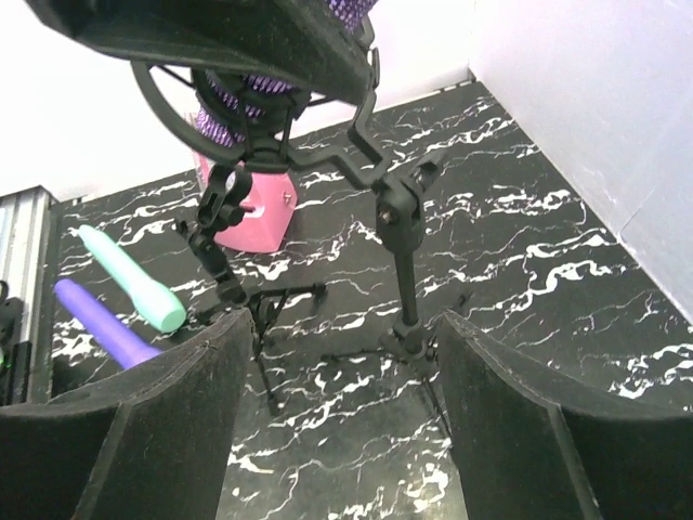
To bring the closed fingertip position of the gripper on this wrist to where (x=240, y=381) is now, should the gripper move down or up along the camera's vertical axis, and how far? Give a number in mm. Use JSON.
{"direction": "down", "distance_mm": 19}

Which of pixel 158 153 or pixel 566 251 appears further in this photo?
pixel 158 153

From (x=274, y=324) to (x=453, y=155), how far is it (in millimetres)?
359

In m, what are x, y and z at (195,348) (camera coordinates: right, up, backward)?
(-0.038, -0.021, -0.106)

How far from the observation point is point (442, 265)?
526mm

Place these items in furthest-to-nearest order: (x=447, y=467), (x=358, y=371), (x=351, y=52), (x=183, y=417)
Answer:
1. (x=358, y=371)
2. (x=447, y=467)
3. (x=351, y=52)
4. (x=183, y=417)

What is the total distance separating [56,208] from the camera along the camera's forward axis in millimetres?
670

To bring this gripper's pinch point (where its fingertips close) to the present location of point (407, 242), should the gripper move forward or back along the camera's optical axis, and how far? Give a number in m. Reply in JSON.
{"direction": "forward", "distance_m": 0.042}

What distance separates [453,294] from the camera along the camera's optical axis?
50.4 centimetres

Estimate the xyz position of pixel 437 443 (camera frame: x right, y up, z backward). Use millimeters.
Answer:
(90, -177, -417)

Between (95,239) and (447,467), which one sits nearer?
(447,467)

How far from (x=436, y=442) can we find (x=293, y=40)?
402 millimetres

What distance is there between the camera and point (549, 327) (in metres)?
0.469

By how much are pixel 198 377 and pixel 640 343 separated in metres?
0.496

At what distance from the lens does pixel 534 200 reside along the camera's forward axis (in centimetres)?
56.5

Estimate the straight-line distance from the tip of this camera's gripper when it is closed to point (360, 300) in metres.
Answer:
0.365

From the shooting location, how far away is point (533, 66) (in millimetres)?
578

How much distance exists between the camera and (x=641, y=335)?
1.484 feet

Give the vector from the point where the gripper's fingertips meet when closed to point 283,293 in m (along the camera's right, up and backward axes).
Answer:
(-0.068, -0.011, -0.312)

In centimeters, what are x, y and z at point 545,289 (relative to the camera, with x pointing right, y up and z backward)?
(23.1, -3.0, -49.4)

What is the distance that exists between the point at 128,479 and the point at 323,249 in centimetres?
49.5

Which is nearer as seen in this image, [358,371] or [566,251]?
[358,371]

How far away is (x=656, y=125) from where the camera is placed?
1.404 ft

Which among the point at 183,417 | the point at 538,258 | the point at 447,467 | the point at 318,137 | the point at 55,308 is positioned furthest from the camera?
the point at 318,137

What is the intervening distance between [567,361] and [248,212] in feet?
1.317

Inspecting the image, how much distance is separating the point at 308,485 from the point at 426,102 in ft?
1.924

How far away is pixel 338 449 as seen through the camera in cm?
42.4
